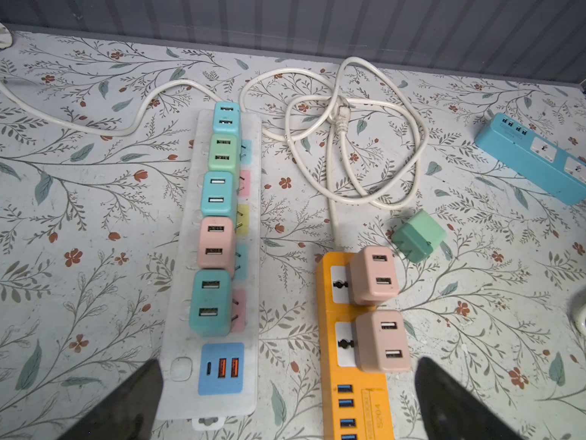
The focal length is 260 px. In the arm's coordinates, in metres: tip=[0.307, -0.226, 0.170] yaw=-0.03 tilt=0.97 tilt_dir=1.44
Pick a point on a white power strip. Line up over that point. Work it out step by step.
White power strip: at (176, 275)
Where the gripper would land: (262, 371)
Gap right in the image ≈ -0.082 m
Gap up in the image ≈ 0.073 m
Image right, in the arm's axes = (cos(yaw), sin(yaw)) = (cos(-0.03), sin(-0.03)) = (1.000, -0.030)
Image up, in the arm's axes = (-sin(yaw), cos(yaw)) = (0.030, 1.000)
Move = gap right × image right + gap up × image up = -0.082 × (1.000, -0.030) + 0.073 × (0.030, 1.000) = (-0.080, 0.075) m
Target = tip + move = (0.307, -0.226) + (-0.080, 0.075) = (0.227, -0.151) m
Distance to move = √((-0.080)² + 0.075²) = 0.110 m
Lined up before moving (within 0.02 m)? 0.110 ≥ 0.02, so no
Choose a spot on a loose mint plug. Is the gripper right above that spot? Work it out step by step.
Loose mint plug: at (417, 235)
Where the gripper would land: (262, 371)
Gap right in the image ≈ 0.164 m
Gap up in the image ≈ 0.124 m
Image right, in the arm's axes = (cos(yaw), sin(yaw)) = (cos(-0.03), sin(-0.03)) = (1.000, -0.030)
Image up, in the arm's axes = (-sin(yaw), cos(yaw)) = (0.030, 1.000)
Move = gap right × image right + gap up × image up = 0.164 × (1.000, -0.030) + 0.124 × (0.030, 1.000) = (0.168, 0.119) m
Target = tip + move = (0.307, -0.226) + (0.168, 0.119) = (0.475, -0.107) m
Distance to move = √(0.168² + 0.119²) = 0.206 m
Lined up (within 0.02 m)? 0.206 ≥ 0.02, so no
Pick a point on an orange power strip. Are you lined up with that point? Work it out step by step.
Orange power strip: at (326, 307)
Where the gripper would land: (262, 371)
Gap right in the image ≈ 0.055 m
Gap up in the image ≈ 0.049 m
Image right, in the arm's axes = (cos(yaw), sin(yaw)) = (cos(-0.03), sin(-0.03)) = (1.000, -0.030)
Image up, in the arm's axes = (-sin(yaw), cos(yaw)) = (0.030, 1.000)
Move = gap right × image right + gap up × image up = 0.055 × (1.000, -0.030) + 0.049 × (0.030, 1.000) = (0.056, 0.047) m
Target = tip + move = (0.307, -0.226) + (0.056, 0.047) = (0.363, -0.179) m
Distance to move = √(0.056² + 0.047²) = 0.073 m
Lined up (within 0.02 m)? 0.073 ≥ 0.02, so no
